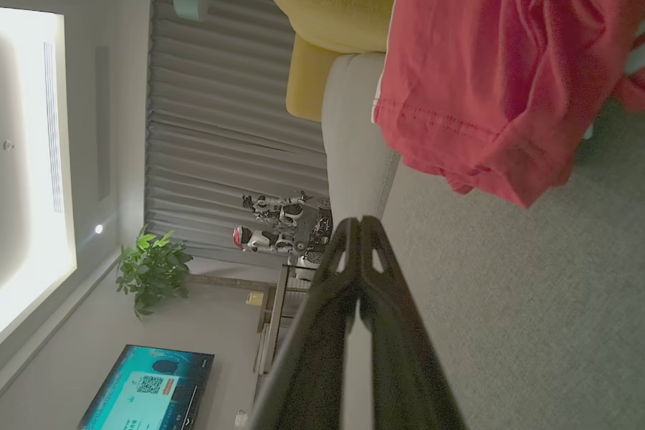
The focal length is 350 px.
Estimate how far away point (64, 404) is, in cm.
245.0
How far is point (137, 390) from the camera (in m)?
2.577
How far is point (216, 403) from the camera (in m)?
2.673
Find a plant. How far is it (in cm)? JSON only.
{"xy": [153, 271], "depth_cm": 342.8}
